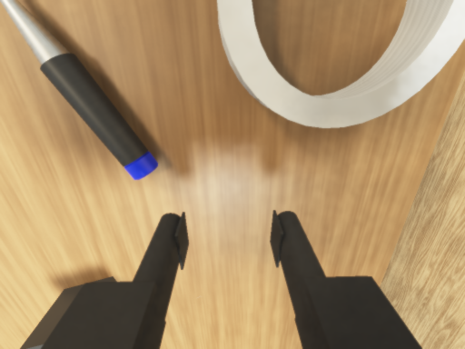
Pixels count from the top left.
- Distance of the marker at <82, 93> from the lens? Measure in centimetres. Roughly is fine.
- 9 cm.
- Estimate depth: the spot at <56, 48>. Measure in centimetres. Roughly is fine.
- 9 cm.
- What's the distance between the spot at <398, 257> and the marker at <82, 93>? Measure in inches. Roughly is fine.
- 28 in.
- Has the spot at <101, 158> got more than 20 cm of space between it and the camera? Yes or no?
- No.
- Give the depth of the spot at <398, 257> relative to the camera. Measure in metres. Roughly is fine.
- 0.54 m.
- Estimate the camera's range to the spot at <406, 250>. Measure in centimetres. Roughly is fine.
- 52 cm.
